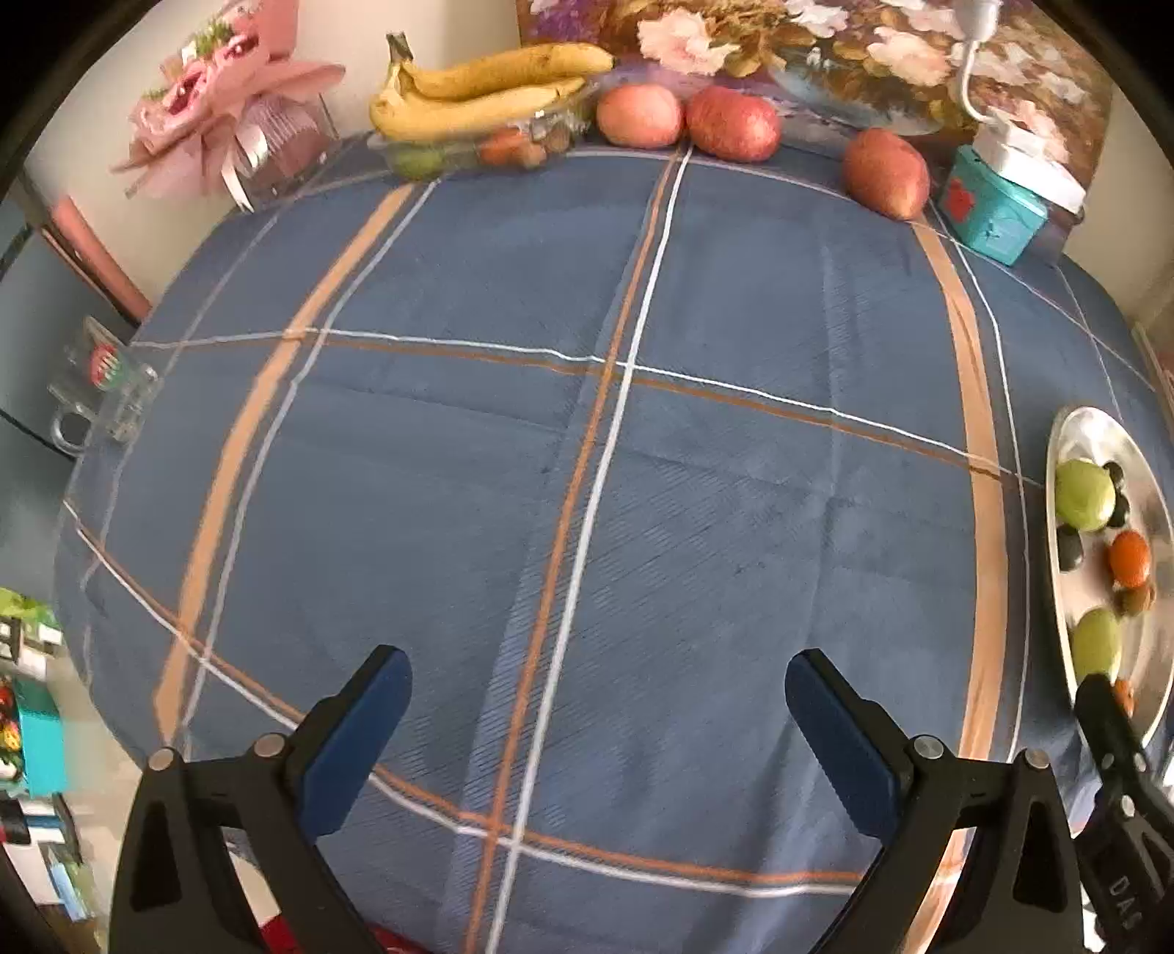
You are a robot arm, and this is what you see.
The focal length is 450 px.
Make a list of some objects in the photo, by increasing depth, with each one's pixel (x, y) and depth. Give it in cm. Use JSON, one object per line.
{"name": "blue tablecloth", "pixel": [602, 440], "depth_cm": 19.4}
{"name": "clear plastic container", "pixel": [536, 140], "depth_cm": 25.5}
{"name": "green fruit", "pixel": [426, 163], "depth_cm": 27.1}

